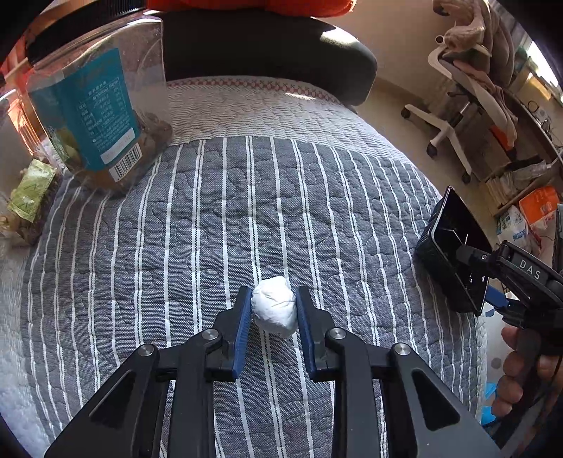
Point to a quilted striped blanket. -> 282,218
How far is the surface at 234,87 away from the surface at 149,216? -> approximately 20.3 cm
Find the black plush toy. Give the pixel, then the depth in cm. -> can't see any black plush toy
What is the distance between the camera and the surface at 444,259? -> approximately 14.6 cm
